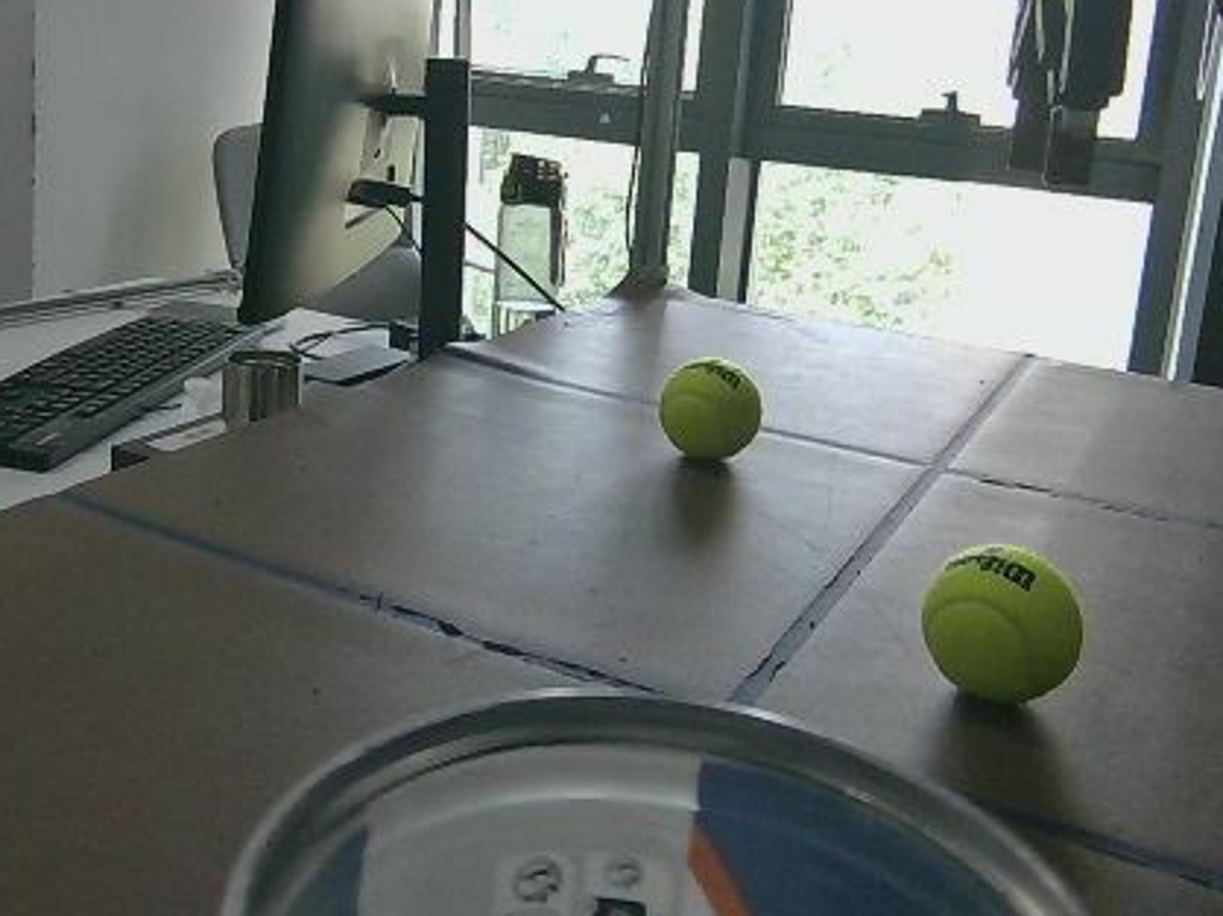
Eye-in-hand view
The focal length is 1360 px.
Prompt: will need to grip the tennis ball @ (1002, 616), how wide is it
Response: A grasp on the tennis ball @ (1002, 616) requires a jaw opening of about 0.064 meters.

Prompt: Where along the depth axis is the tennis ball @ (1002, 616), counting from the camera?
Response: From the lens, the tennis ball @ (1002, 616) is about 0.572 meters away.

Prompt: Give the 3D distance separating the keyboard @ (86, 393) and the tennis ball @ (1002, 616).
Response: Between the keyboard @ (86, 393) and the tennis ball @ (1002, 616), the distance is 0.870 meters.

